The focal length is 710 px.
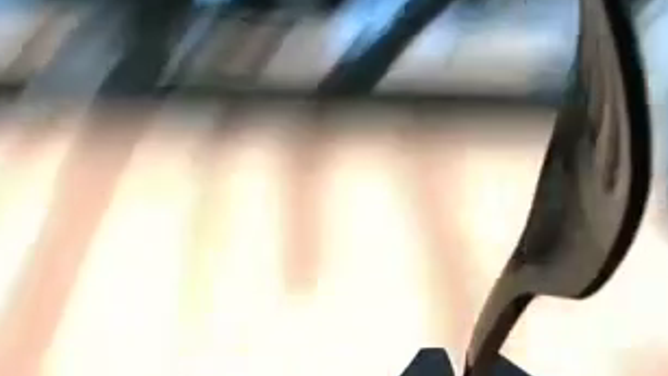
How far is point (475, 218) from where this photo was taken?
48.1cm

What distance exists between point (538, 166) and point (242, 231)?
0.246m

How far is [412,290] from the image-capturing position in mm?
405

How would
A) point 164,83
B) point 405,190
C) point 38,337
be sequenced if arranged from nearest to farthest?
point 38,337 → point 405,190 → point 164,83

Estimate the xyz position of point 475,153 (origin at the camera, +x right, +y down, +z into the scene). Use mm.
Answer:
(115, -28, 569)

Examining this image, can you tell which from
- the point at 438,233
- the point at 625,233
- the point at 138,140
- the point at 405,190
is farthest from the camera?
the point at 138,140

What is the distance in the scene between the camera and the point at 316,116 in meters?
0.619

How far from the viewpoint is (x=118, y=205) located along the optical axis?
1.566 feet

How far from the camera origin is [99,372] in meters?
0.340

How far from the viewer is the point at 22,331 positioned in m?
0.365

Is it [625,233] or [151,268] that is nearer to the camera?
[625,233]

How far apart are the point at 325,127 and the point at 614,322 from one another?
302mm

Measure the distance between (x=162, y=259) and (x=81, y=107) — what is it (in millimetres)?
240

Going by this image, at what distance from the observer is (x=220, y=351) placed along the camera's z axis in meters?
0.355

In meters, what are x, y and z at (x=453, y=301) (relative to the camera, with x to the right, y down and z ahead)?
(0.069, 0.065, 0.397)

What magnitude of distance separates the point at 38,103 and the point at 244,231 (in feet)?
0.856

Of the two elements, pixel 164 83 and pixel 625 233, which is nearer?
pixel 625 233

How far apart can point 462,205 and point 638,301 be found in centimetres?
14.0

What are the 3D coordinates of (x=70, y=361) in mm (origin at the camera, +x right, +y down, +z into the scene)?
(-127, 85, 346)

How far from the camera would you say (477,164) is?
553 millimetres

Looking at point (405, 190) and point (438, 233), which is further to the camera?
point (405, 190)

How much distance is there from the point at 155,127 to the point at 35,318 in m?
0.243

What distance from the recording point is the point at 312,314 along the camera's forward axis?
0.383 metres
